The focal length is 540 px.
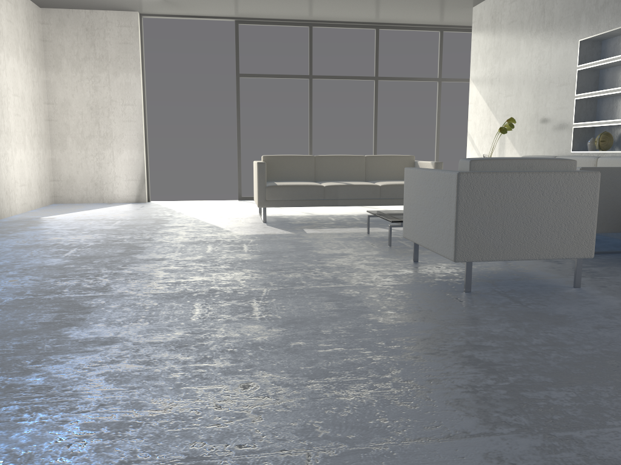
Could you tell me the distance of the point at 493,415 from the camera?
1.41 m

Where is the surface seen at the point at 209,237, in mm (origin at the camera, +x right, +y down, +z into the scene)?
(-824, 37, 4388)

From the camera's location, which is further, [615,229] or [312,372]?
[615,229]

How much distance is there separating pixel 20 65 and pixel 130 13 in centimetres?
160

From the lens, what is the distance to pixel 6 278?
295 cm

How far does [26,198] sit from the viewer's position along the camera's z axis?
6225 mm

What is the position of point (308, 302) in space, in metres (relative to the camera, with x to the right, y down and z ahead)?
(-0.01, 0.32, 2.48)

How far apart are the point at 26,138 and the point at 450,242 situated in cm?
553

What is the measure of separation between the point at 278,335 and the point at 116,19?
20.8 feet

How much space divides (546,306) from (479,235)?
443 mm

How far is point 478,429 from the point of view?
134 centimetres

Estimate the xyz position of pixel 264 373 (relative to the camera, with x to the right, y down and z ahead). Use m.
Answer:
(-0.14, 0.44, 1.68)

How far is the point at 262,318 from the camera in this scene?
224cm

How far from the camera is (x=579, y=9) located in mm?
4748

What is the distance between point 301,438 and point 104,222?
4504 millimetres

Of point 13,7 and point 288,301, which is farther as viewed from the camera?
point 13,7

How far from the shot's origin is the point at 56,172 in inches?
281

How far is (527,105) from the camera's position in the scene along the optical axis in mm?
5605

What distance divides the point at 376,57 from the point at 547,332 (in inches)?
250

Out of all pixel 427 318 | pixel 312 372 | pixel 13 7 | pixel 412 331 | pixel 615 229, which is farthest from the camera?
pixel 13 7

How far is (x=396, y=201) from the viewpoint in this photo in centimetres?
543

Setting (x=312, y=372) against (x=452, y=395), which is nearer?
(x=452, y=395)

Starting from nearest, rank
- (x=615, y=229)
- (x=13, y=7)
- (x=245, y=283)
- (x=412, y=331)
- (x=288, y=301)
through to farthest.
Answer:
(x=412, y=331)
(x=288, y=301)
(x=245, y=283)
(x=615, y=229)
(x=13, y=7)
